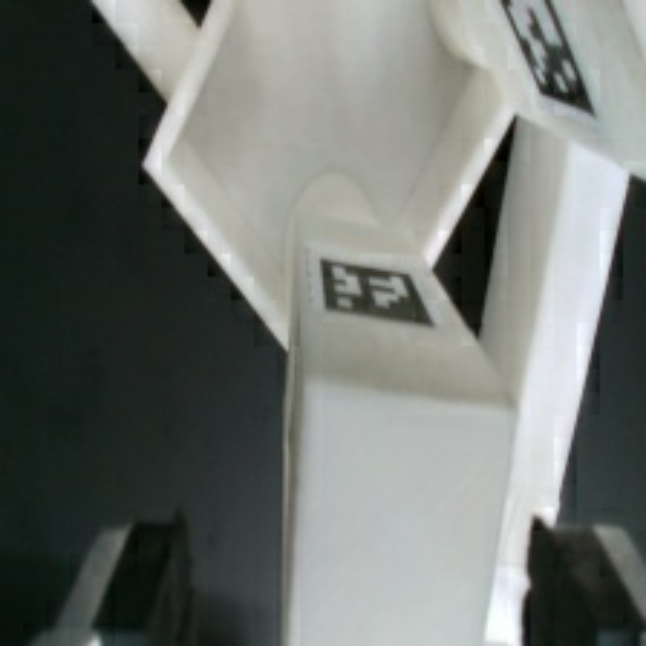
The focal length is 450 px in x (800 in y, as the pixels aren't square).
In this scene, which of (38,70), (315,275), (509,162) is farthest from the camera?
(509,162)

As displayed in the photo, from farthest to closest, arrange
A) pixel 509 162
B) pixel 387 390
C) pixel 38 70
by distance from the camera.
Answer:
pixel 509 162, pixel 38 70, pixel 387 390

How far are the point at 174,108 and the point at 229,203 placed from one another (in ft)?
0.109

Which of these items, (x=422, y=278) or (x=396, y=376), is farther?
(x=422, y=278)

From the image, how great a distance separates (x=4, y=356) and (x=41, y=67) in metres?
0.056

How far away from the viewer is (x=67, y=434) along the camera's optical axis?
0.527 feet

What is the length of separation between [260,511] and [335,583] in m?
0.113

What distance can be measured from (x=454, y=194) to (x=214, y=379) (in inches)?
3.52

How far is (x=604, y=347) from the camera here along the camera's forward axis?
0.179 meters

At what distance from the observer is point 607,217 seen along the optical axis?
0.135m

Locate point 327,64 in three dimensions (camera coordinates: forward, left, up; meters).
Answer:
(0.145, 0.000, 0.045)

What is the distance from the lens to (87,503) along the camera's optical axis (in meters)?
0.167

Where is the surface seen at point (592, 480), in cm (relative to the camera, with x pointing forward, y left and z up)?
(19.1, -11.1, -3.8)

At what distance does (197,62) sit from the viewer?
0.382 feet

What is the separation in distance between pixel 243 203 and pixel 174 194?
0.107 ft

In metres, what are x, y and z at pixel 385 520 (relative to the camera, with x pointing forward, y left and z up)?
(0.068, -0.009, -0.017)

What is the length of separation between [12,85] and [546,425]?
0.174 metres

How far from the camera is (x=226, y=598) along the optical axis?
18.3 cm

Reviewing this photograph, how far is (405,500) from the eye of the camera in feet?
0.223

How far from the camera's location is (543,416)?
146mm

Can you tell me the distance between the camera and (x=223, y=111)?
0.473 feet

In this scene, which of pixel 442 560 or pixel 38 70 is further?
pixel 38 70
